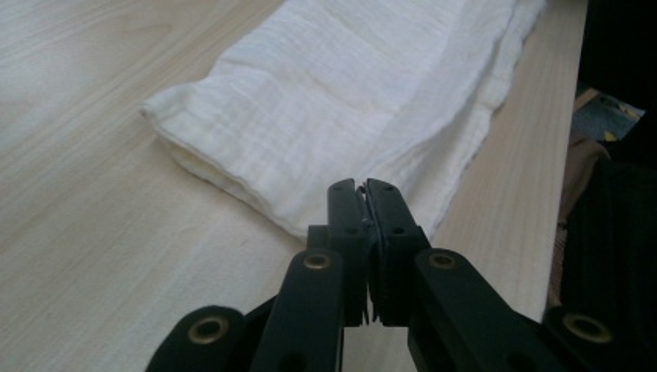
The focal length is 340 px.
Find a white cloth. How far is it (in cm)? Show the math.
Position in the image: (357, 90)
Edges: (147, 118), (488, 118)
Apparent size = 488 − 147 = 341 px
Physical size ≈ 18.8 cm
Depth = focal length × physical size ÷ apparent size = 340 × 18.8 ÷ 341 = 18.7 cm
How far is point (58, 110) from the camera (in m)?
0.150
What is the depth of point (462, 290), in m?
0.062
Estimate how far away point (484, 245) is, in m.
0.159
